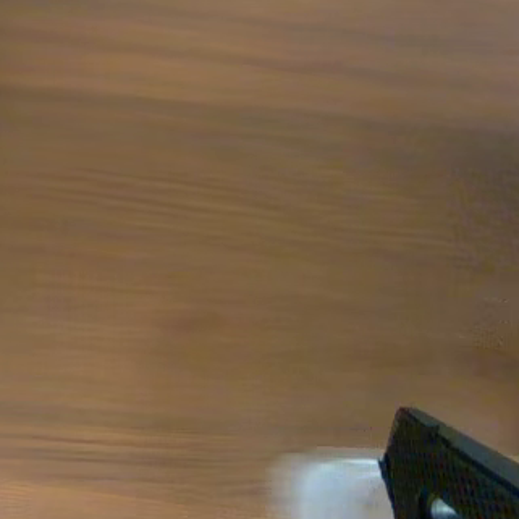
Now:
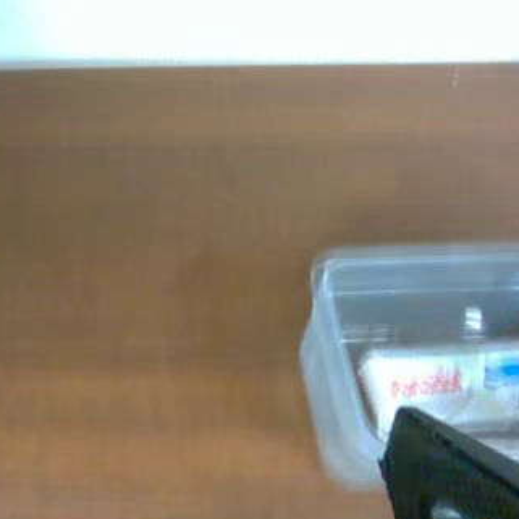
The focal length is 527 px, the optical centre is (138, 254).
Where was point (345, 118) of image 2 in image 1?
[437, 90]
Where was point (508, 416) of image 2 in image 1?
out of view
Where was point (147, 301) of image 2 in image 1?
[111, 381]
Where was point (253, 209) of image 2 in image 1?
[274, 245]
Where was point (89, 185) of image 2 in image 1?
[55, 179]
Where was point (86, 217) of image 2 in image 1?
[45, 235]
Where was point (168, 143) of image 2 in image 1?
[174, 112]
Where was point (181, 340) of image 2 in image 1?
[147, 445]
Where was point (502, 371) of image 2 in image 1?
out of view
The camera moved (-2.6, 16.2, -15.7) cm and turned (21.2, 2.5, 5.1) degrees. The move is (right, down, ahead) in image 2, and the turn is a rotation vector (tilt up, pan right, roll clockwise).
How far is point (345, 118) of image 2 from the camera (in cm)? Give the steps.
Same point in image 1: (437, 90)
Lens distortion: small
With the camera's turn undone = (437, 90) rotated by (-21.2, -2.5, -5.1) degrees = (387, 268)
Parallax in y = 268 - 118 = 150 px
Pixels from centre = 268 - 254 = 14 px
Depth = (focal length · move down - pixels from centre · move ahead) / parallax = (527 · 16.2 - 14 · (-15.7)) / 150 = (8537.4 - (-219.8)) / 150 = 8757.2 / 150 = 58.4 cm
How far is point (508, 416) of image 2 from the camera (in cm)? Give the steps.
Same point in image 1: out of view, so can't triangulate
Depth by eye ≈ 36.2 cm
